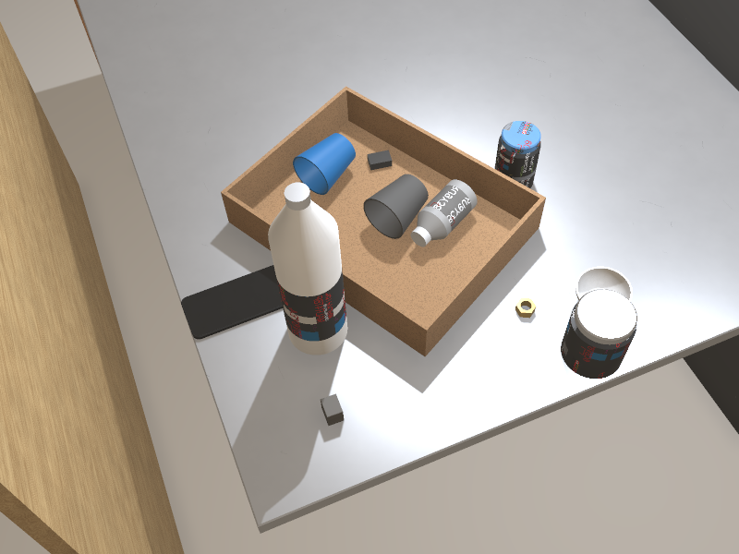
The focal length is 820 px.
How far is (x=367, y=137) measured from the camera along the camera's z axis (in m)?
1.43

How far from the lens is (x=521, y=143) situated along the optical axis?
4.139 feet

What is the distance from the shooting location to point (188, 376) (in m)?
1.97

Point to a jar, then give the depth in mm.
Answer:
(599, 333), 1071 mm

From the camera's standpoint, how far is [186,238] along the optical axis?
51.83 inches

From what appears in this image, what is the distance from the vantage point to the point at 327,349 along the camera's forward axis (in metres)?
1.18

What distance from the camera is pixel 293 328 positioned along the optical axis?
1.15m

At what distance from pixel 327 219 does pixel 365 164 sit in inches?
16.05

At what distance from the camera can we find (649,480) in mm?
1789

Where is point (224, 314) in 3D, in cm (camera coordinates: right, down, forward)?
(-21.7, 5.6, 122.3)

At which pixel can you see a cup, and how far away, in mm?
(400,201), 1251 mm

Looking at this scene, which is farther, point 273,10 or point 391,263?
point 273,10

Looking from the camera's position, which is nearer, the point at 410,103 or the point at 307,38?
the point at 410,103

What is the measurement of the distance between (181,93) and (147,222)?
79.7 centimetres

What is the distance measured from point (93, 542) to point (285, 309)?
0.37 metres

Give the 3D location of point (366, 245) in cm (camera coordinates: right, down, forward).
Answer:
(-0.5, -5.0, 129.6)

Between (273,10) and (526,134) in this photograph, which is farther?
(273,10)

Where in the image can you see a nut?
(525,303)

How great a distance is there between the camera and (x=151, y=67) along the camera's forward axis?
1.55m

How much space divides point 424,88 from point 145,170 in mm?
519

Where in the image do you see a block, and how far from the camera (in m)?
(380,160), 1.378 m
